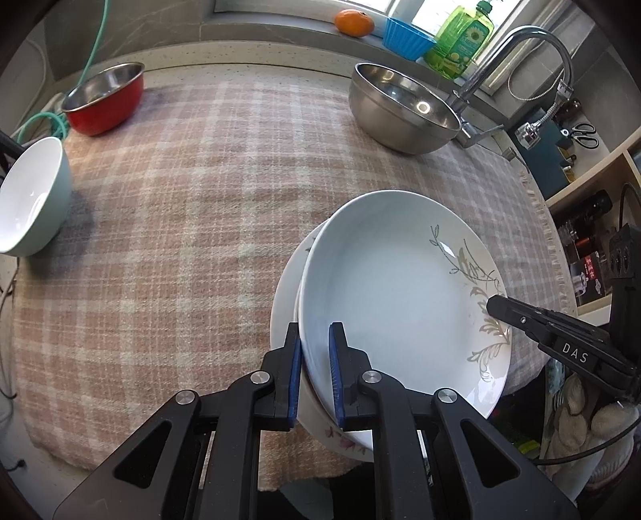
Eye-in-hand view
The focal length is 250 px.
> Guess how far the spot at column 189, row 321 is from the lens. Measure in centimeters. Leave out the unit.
15.2
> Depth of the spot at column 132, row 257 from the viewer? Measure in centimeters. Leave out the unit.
15.3
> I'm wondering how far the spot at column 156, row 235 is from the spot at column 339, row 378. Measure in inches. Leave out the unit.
6.7
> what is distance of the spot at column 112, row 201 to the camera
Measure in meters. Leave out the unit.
0.157
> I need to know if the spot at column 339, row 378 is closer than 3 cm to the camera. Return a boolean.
false
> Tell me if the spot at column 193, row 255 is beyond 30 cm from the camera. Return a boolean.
false
